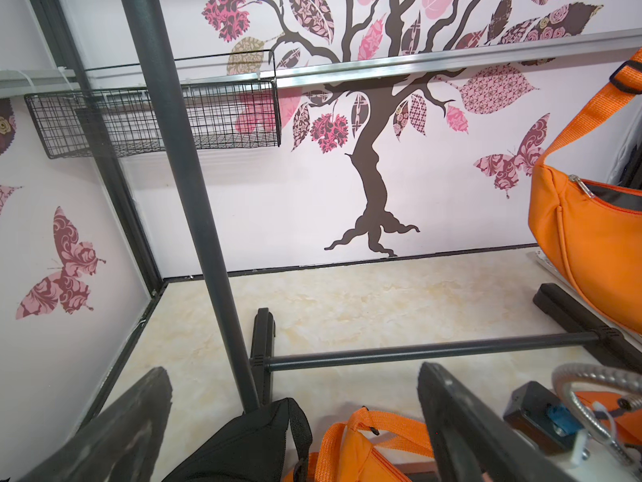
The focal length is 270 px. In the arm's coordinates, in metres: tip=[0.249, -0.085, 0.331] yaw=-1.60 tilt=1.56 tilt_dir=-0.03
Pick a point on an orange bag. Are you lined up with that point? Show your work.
Orange bag: at (602, 228)
Going straight down, the gripper lands: below the picture
Gap right in the picture ≈ 0.338 m
Gap up in the picture ≈ 0.201 m
Picture right, in the arm's axes = (cos(yaw), sin(yaw)) = (cos(-1.60), sin(-1.60)) = (-0.029, -1.000)
Picture up, in the arm's axes = (-sin(yaw), cos(yaw)) = (1.000, -0.029)
Move = gap right × picture right + gap up × picture up = 0.338 × (-0.029, -1.000) + 0.201 × (1.000, -0.029) = (0.191, -0.344) m
Goal = tip + move = (0.249, -0.085) + (0.191, -0.344) = (0.440, -0.429) m
Distance to move = √(0.191² + (-0.344)²) = 0.393 m
Lined up (within 0.02 m)? 0.393 ≥ 0.02, so no
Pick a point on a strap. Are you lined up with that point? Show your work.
Strap: at (602, 103)
Going straight down, the gripper lands: below the picture
Gap right in the picture ≈ 0.334 m
Gap up in the picture ≈ 0.246 m
Picture right, in the arm's axes = (cos(yaw), sin(yaw)) = (cos(-1.60), sin(-1.60)) = (-0.029, -1.000)
Picture up, in the arm's axes = (-sin(yaw), cos(yaw)) = (1.000, -0.029)
Move = gap right × picture right + gap up × picture up = 0.334 × (-0.029, -1.000) + 0.246 × (1.000, -0.029) = (0.236, -0.341) m
Goal = tip + move = (0.249, -0.085) + (0.236, -0.341) = (0.485, -0.426) m
Distance to move = √(0.236² + (-0.341)²) = 0.415 m
Lined up (within 0.02 m)? 0.415 ≥ 0.02, so no
